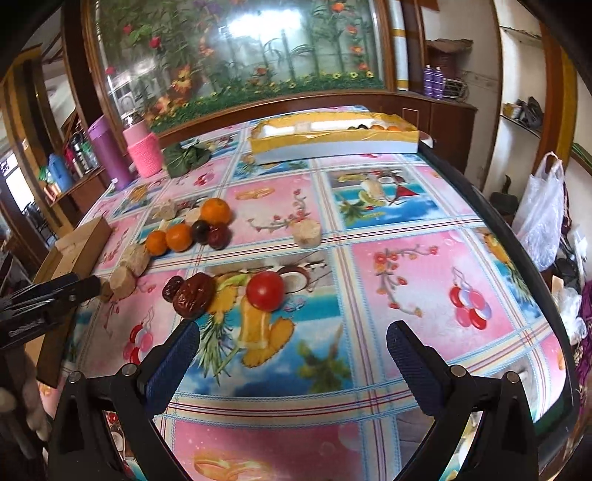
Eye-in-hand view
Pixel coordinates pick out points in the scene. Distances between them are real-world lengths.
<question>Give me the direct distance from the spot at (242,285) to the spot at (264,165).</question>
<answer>0.241 m.</answer>
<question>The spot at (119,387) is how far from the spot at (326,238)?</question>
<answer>0.203 m.</answer>
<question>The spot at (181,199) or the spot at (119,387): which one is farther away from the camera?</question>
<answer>The spot at (181,199).</answer>
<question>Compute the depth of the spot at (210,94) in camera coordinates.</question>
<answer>1.068 m.</answer>
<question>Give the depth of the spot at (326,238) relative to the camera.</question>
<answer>0.220 m.</answer>
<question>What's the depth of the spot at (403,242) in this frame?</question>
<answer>0.200 m.</answer>
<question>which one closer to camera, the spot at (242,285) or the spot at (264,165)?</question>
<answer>The spot at (242,285).</answer>
